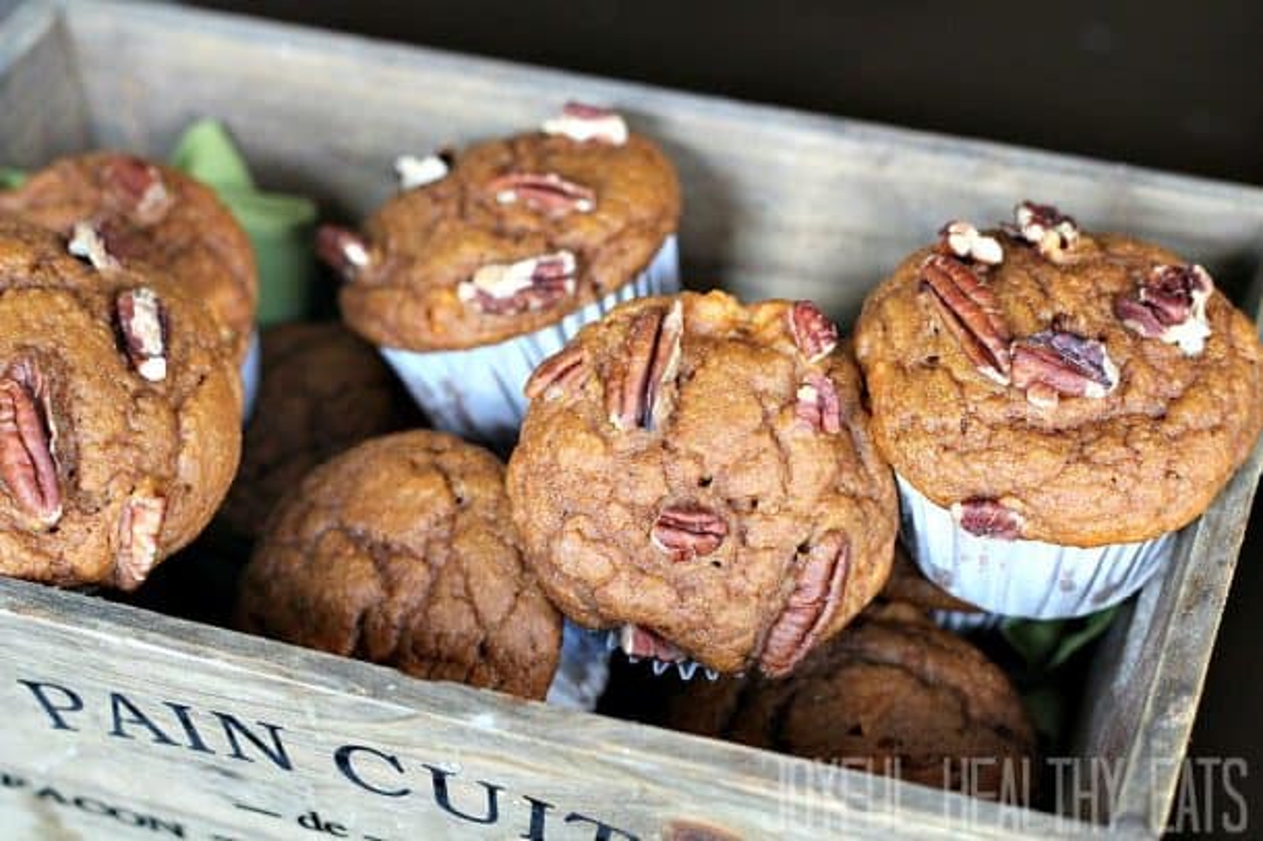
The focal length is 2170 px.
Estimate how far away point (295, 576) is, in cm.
41.9
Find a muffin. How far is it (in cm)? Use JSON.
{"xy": [705, 483], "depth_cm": 38.7}
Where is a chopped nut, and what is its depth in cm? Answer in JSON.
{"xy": [520, 284], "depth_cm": 43.2}
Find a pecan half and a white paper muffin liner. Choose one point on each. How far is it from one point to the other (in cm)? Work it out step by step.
Pecan half: at (808, 605), depth: about 38.4 cm
White paper muffin liner: at (510, 363), depth: about 44.6 cm
Difference in the image plane: about 7.2 cm
Depth difference = 44.6 - 38.4 = 6.2 cm
Distance = sqrt(difference in the image plane^2 + depth difference^2) = sqrt(7.2^2 + 6.2^2) = 9.5 cm
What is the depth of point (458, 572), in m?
0.410
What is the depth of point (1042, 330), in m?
0.397
